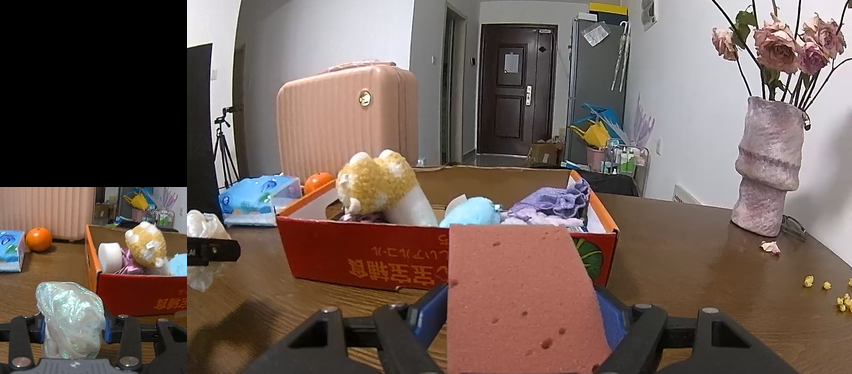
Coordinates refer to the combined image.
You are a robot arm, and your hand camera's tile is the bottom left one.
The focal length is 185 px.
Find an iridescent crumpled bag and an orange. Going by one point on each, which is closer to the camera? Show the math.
Iridescent crumpled bag: at (71, 320), depth: about 10.7 cm
Orange: at (39, 239), depth: about 42.0 cm
Comparison: 10.7 < 42.0
Closer: iridescent crumpled bag
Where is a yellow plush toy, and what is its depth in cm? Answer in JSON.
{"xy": [146, 245], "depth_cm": 23.7}
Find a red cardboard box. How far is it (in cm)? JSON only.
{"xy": [163, 295], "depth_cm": 22.9}
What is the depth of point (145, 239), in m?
0.241
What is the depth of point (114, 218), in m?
3.770
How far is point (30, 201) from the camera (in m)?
0.455
